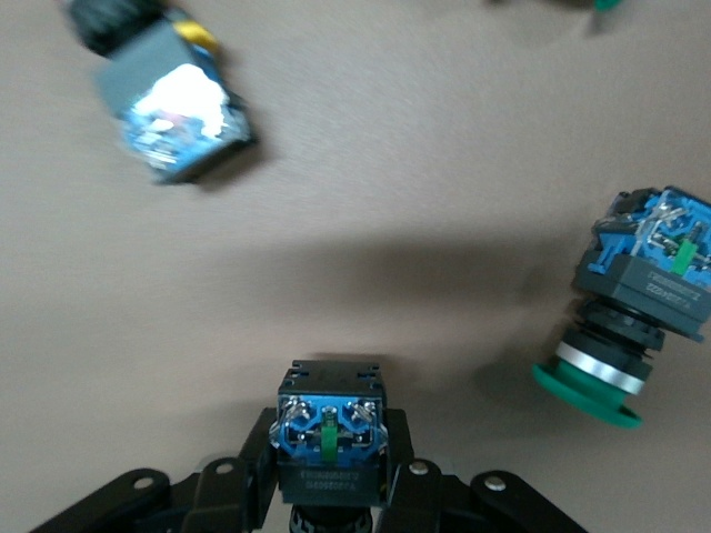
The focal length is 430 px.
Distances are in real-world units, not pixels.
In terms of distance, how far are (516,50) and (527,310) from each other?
0.317 feet

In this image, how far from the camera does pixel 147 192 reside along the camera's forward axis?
0.544ft

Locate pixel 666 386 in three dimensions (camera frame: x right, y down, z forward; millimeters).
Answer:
(125, 47, 174)

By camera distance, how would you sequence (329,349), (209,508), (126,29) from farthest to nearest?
(329,349) > (126,29) > (209,508)

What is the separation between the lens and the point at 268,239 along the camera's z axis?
168 millimetres

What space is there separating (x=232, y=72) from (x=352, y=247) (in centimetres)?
7.8

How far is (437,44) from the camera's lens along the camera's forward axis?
0.503 feet

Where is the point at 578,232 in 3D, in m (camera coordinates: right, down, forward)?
(0.084, -0.015, 0.164)

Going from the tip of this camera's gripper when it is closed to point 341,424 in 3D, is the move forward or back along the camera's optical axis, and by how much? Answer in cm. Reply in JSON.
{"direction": "back", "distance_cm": 2.5}

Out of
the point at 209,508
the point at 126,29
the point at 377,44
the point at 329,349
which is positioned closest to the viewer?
the point at 209,508

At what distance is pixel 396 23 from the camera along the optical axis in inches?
6.01

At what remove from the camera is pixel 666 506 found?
0.599ft

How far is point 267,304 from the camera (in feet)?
0.56

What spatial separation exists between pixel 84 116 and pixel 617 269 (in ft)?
0.65

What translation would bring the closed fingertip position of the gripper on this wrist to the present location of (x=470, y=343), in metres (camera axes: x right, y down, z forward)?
(0.055, -0.033, 0.008)

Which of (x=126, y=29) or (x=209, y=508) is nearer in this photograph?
(x=209, y=508)

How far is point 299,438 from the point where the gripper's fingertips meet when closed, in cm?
2.7

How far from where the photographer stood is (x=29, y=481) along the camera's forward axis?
0.19 m

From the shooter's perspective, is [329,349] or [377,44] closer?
[377,44]

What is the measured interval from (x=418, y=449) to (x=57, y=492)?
6.34 inches

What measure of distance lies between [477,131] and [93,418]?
196mm

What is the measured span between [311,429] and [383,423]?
0.02m

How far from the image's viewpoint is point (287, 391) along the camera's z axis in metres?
0.14

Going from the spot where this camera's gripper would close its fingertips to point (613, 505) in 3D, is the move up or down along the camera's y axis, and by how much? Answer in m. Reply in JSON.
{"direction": "down", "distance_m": 0.038}

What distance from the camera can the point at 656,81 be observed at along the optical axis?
153 mm

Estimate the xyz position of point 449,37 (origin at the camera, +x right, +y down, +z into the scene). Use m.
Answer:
(0.032, -0.084, 0.153)
